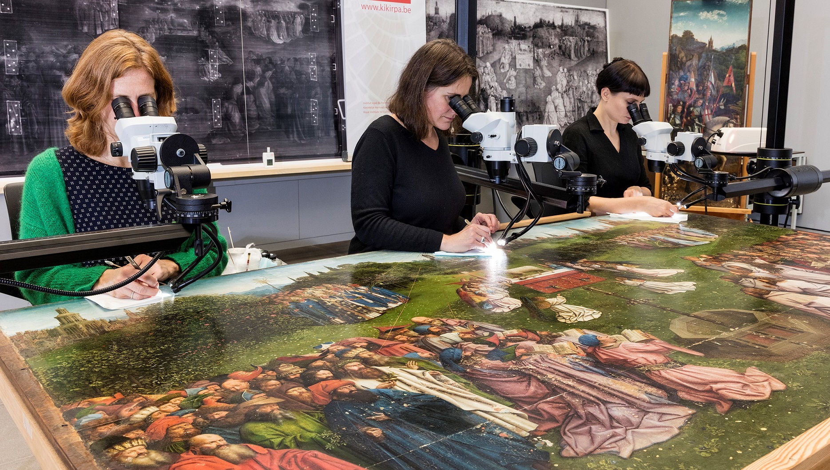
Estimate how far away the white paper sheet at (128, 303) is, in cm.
151.0
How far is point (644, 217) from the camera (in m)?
2.559
